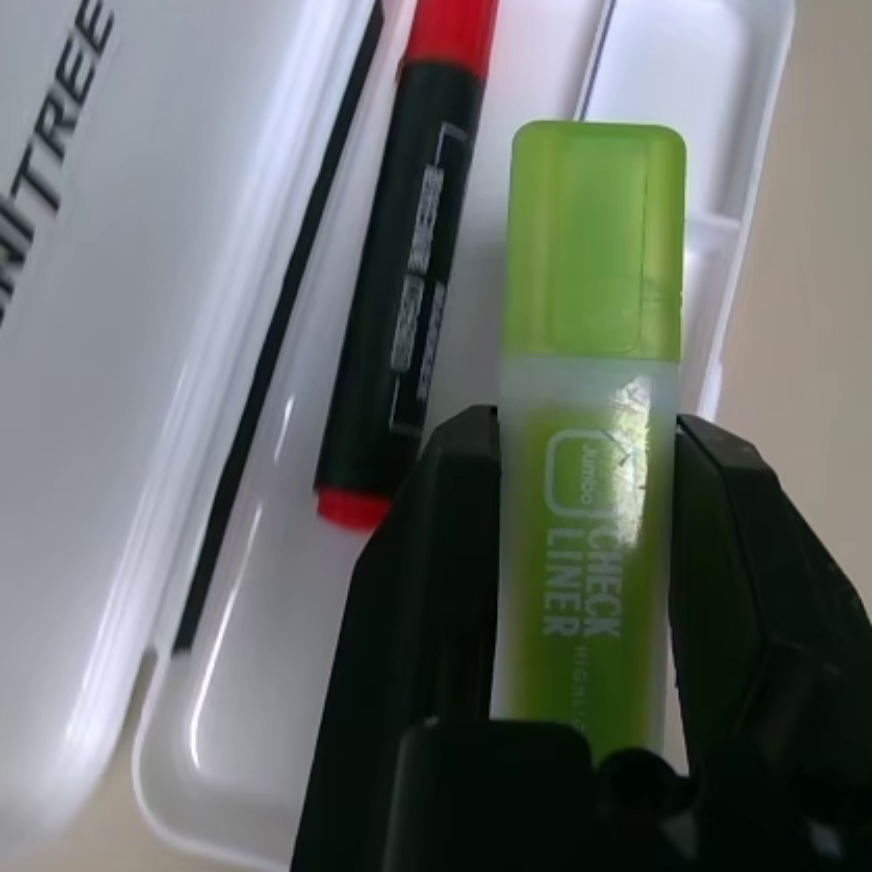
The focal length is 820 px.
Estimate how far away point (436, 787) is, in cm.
5.8
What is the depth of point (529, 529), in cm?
10.8
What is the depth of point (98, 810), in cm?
15.1
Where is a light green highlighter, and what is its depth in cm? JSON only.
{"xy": [590, 429], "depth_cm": 10.8}
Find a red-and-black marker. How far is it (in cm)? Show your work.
Pixel: (406, 242)
Edges: (369, 224), (454, 241)
Size in the image = √((454 - 369)² + (241 - 224)²) = 87 px
True size ≈ 1.7 cm
Distance from the camera = focal length · true size / size in the image = 820 · 1.7 / 87 = 16.0 cm
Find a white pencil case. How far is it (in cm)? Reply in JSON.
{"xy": [44, 429], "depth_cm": 12.4}
